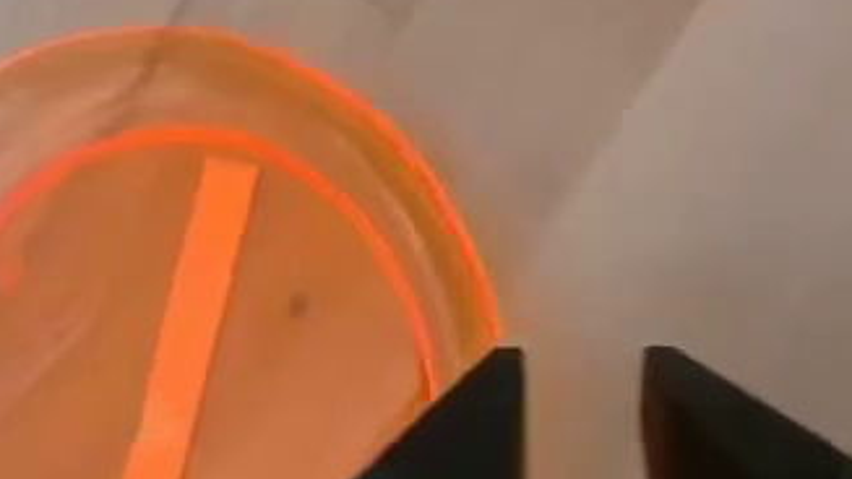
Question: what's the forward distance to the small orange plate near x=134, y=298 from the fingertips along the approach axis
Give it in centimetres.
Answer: Looks like 5.1 centimetres.

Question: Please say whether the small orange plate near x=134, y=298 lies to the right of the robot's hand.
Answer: no

